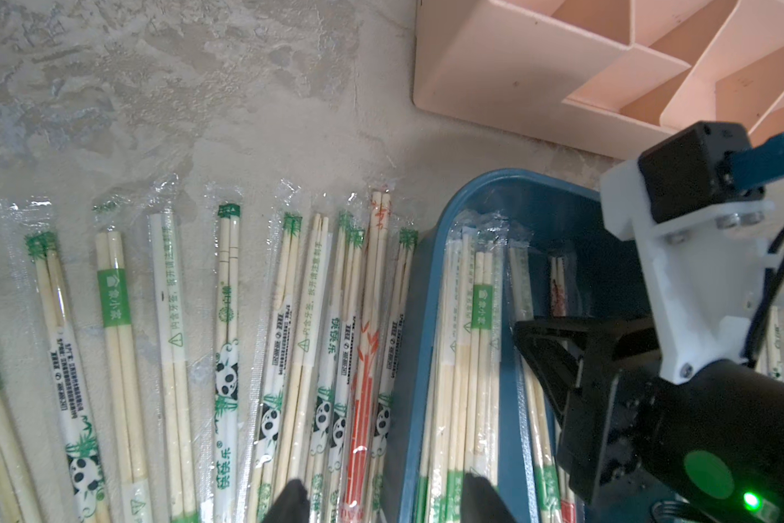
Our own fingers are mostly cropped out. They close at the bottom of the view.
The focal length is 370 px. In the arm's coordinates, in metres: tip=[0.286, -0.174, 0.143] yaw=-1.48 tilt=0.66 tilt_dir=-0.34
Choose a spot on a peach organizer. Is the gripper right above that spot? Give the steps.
Peach organizer: at (592, 58)
Spot straight below the gripper: (324, 411)
Gap right in the picture ≈ 0.118 m
Gap up in the picture ≈ 0.168 m
Picture right, in the arm's axes = (cos(yaw), sin(yaw)) = (cos(-1.48), sin(-1.48)) = (0.091, -0.996)
Picture up, in the arm's axes = (-sin(yaw), cos(yaw)) = (0.996, 0.091)
Move = gap right × picture right + gap up × picture up = 0.118 × (0.091, -0.996) + 0.168 × (0.996, 0.091) = (0.178, -0.102) m
New position = tip + move = (0.286, -0.174) + (0.178, -0.102) = (0.464, -0.276) m
Length of the move = √(0.178² + (-0.102)²) = 0.205 m
Lined up (within 0.02 m)? 0.205 ≥ 0.02, so no
